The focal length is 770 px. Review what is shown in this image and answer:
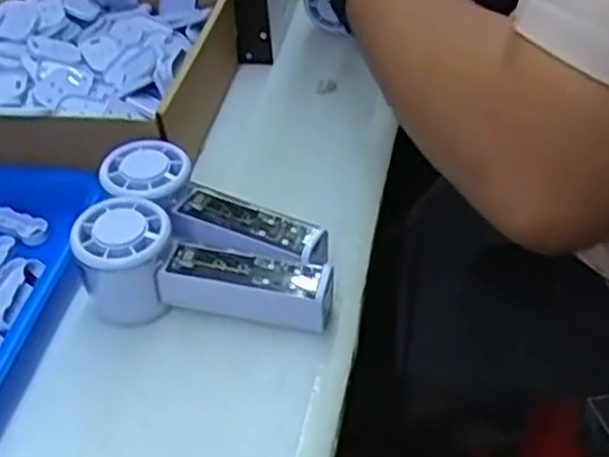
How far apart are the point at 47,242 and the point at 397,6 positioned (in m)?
0.28

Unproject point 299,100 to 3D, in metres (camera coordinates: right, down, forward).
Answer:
(-0.004, -0.112, 0.671)

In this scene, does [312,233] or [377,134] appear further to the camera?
[377,134]

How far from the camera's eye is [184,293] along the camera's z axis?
0.46 metres

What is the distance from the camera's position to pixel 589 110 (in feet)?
1.17

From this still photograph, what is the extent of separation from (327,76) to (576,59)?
319mm

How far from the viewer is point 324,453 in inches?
15.72

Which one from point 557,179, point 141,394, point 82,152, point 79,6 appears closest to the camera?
point 557,179

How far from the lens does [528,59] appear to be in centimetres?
37.5

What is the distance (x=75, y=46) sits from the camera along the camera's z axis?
61.5 centimetres

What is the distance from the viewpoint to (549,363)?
60.9 cm

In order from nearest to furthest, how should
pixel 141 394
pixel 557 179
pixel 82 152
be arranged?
1. pixel 557 179
2. pixel 141 394
3. pixel 82 152

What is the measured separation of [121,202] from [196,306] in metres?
0.08

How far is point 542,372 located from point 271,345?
268 mm

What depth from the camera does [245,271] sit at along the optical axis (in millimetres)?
450

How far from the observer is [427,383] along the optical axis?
658 mm

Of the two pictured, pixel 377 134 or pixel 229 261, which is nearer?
pixel 229 261

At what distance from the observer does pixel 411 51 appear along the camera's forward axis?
0.45 m

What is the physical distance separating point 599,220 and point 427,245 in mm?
227

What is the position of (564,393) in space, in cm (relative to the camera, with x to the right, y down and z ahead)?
(20.9, 13.3, 61.4)

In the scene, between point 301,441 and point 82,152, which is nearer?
point 301,441

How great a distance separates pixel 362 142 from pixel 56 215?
0.24 meters

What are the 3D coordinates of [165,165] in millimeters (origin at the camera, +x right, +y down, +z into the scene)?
(-91, -41, 499)
